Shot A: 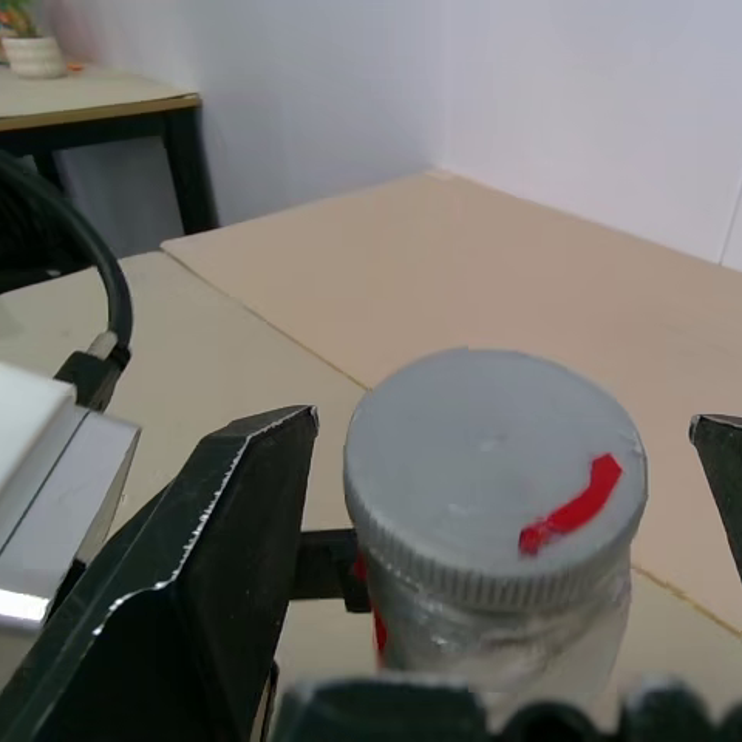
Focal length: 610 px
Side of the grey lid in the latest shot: right.
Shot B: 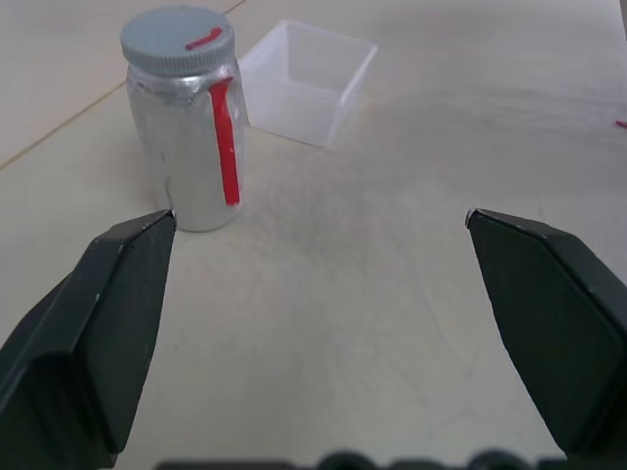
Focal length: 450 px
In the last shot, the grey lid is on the left.
